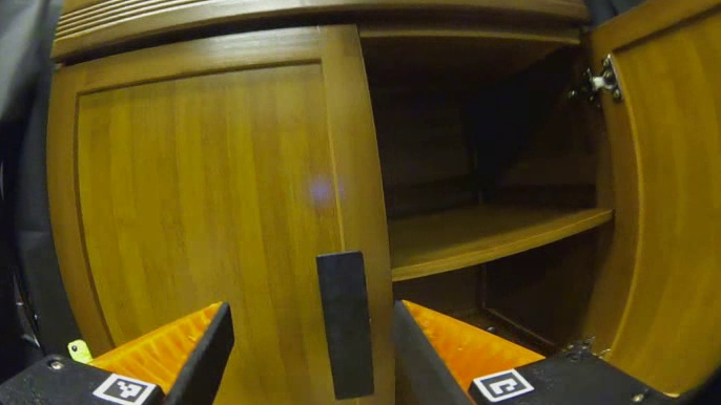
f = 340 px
Operator: What's the z-distance of the surface at (131, 234) from the camera in mm?
Robot: about 205 mm
Operator: What's the 3D distance the surface at (177, 273) to the surface at (131, 234) in mm?
Robot: about 47 mm
Operator: Any idea how far the surface at (447, 246) is from the surface at (532, 45) in mm?
Robot: about 243 mm
